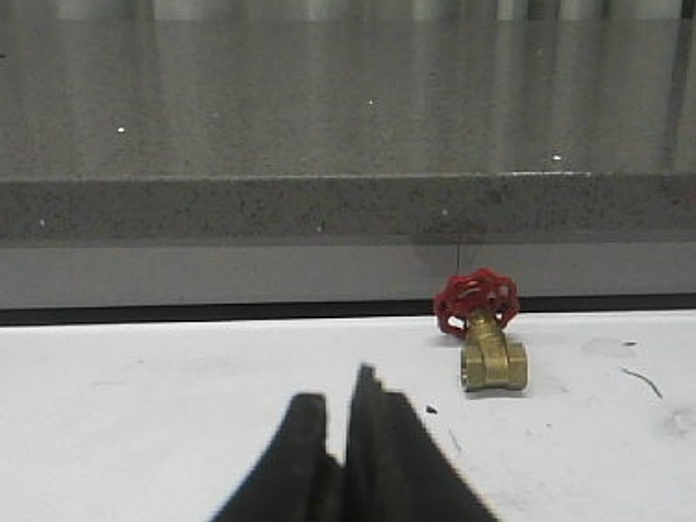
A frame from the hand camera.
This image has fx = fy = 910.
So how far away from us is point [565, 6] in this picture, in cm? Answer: Estimated at 102.7 cm.
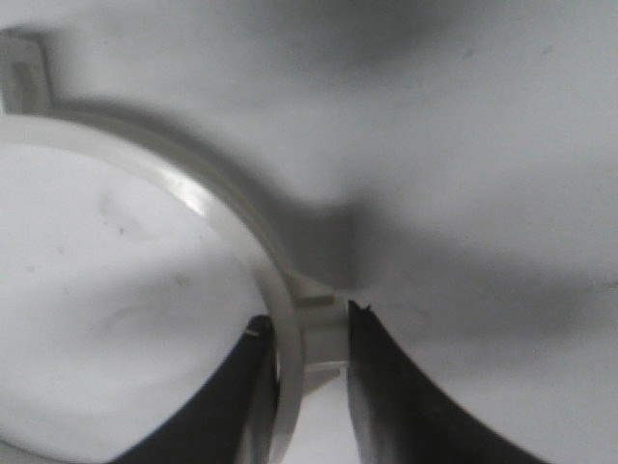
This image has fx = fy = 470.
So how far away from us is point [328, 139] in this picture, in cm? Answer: Estimated at 12.6 cm.
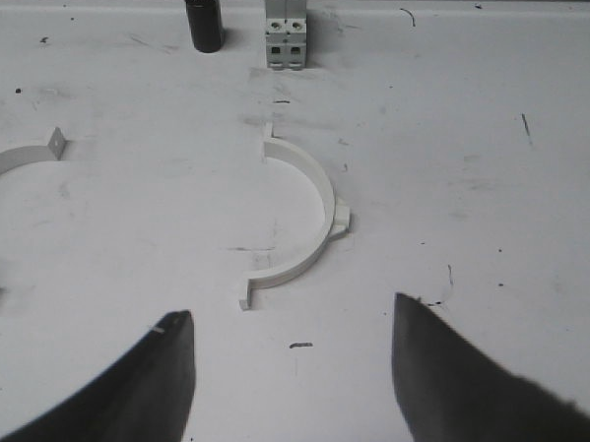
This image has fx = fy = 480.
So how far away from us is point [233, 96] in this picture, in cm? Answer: Estimated at 42.9 cm.
